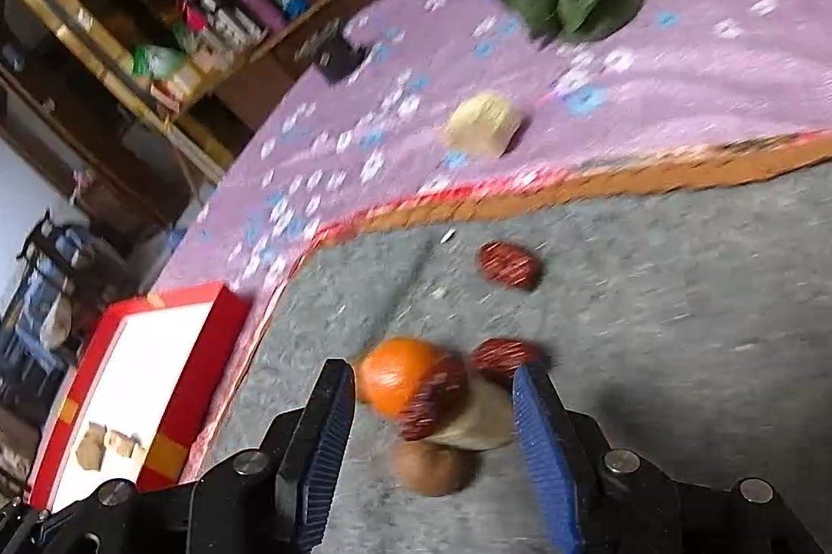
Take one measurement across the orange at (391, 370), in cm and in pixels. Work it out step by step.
Physical size ≈ 3.2 cm
Opposite edges: (368, 403), (415, 338)
Size in pixels = √((415 − 368)² + (403 − 338)²) = 80 px
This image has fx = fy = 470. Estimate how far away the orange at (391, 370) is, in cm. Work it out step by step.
Depth = focal length × physical size / size in pixels = 470 × 3.2 / 80 = 18.8 cm
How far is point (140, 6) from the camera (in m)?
1.769
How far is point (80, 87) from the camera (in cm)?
325.7
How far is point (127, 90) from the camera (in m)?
1.972
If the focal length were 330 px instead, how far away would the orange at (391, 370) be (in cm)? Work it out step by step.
Depth = focal length × physical size / size in pixels = 330 × 3.2 / 80 = 13.2 cm
